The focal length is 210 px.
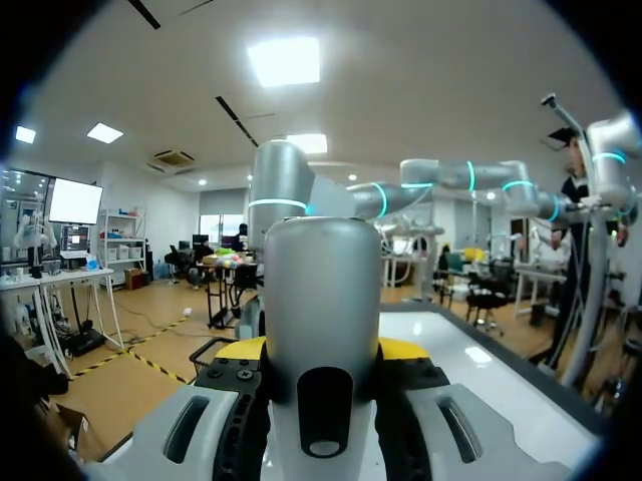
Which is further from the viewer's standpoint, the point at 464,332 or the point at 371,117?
the point at 371,117

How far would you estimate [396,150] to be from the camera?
319.8 cm

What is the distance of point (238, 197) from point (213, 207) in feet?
2.553

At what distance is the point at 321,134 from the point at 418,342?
309.8cm

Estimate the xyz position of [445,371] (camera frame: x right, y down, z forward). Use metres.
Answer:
(0.233, 0.240, 0.314)

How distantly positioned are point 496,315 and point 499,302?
3.181 feet

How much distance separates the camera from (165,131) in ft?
6.808

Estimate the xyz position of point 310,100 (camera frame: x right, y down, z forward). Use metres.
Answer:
(-0.181, -1.702, 2.023)

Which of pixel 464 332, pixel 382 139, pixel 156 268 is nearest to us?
pixel 464 332

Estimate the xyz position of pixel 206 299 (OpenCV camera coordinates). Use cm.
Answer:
(-200.4, 85.7, 308.0)

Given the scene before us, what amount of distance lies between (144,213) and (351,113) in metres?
4.545

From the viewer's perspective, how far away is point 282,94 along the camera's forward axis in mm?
1875

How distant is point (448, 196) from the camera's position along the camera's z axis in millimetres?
4422

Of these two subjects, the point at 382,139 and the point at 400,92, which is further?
the point at 382,139

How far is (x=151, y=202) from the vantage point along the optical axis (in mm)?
3641

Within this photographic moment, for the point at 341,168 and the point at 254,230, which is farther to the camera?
the point at 341,168

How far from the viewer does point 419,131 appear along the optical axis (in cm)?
249.1

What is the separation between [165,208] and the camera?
13.352 feet

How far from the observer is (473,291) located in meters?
2.101

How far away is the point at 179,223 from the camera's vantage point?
4.576 metres

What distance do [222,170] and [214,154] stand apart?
30.17 inches

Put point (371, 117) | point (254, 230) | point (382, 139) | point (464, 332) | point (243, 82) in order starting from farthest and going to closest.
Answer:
1. point (382, 139)
2. point (371, 117)
3. point (243, 82)
4. point (464, 332)
5. point (254, 230)

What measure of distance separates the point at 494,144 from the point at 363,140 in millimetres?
2175
